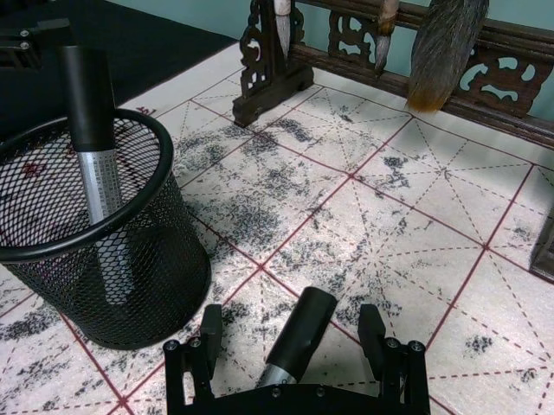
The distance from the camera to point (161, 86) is 37.7 centimetres.
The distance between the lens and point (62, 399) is 16.9 centimetres.
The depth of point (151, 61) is 41.9 centimetres.
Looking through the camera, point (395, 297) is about 19.3 centimetres away.
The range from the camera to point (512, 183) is 24.3 centimetres.
